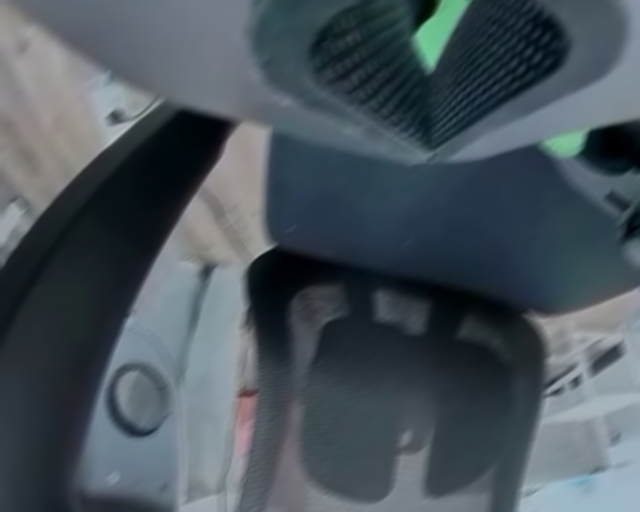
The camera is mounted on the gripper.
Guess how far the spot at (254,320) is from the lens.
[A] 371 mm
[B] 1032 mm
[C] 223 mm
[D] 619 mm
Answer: [A]
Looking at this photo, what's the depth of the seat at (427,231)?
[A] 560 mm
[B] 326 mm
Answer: [B]
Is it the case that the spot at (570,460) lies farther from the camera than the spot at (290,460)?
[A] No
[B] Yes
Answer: [B]
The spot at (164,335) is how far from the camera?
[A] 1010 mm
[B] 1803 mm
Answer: [A]
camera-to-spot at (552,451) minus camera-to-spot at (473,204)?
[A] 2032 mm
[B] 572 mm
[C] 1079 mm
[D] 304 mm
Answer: [C]
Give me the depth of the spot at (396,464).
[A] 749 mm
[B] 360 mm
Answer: [B]
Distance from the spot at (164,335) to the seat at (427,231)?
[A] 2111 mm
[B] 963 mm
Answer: [B]
